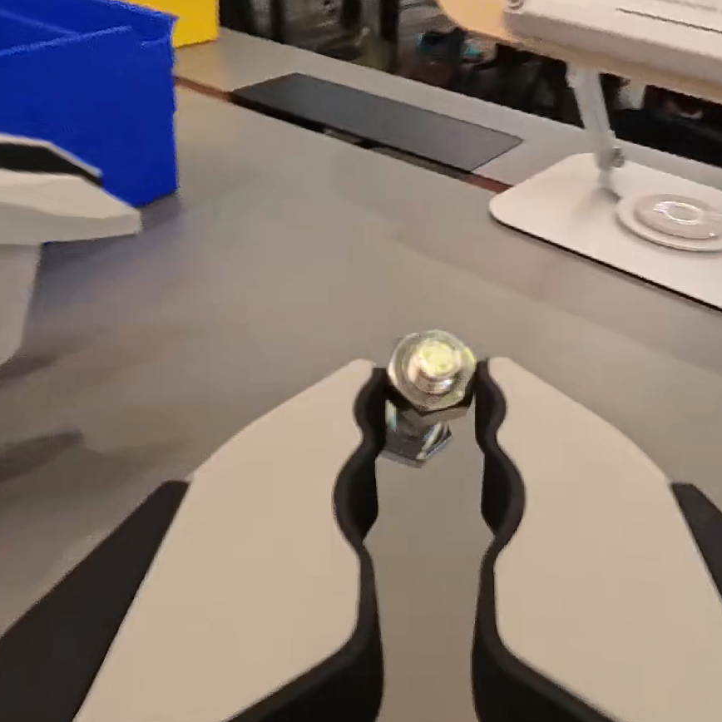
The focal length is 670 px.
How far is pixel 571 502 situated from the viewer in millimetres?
87

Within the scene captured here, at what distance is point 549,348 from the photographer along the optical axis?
0.339m

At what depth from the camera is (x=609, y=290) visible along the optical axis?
0.385m

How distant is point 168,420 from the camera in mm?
294

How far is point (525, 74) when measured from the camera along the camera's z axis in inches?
119.36

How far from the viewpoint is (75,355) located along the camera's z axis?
33.0 cm

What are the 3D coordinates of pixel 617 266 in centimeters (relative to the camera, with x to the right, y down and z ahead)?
(16.0, -5.6, 40.1)

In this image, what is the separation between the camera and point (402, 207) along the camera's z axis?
465 mm

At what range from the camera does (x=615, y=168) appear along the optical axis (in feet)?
1.672

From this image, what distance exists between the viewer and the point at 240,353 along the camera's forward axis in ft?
1.089
